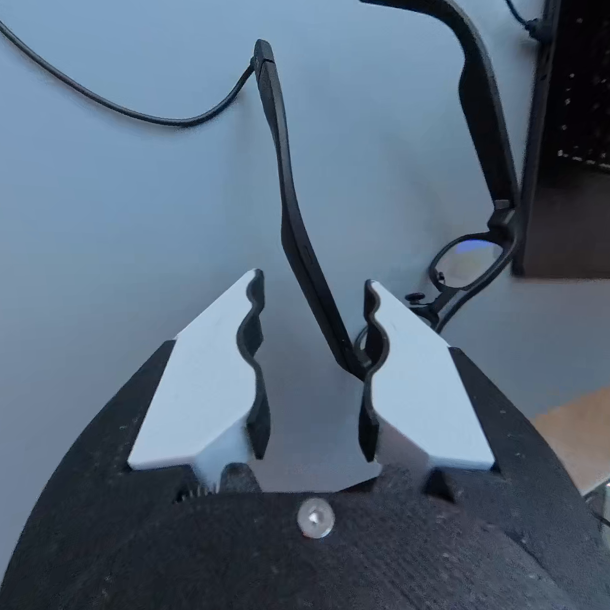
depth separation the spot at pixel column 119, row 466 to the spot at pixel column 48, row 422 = 10.3cm.
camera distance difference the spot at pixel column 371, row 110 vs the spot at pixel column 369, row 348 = 8.2cm.
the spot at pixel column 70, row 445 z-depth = 17.1cm.
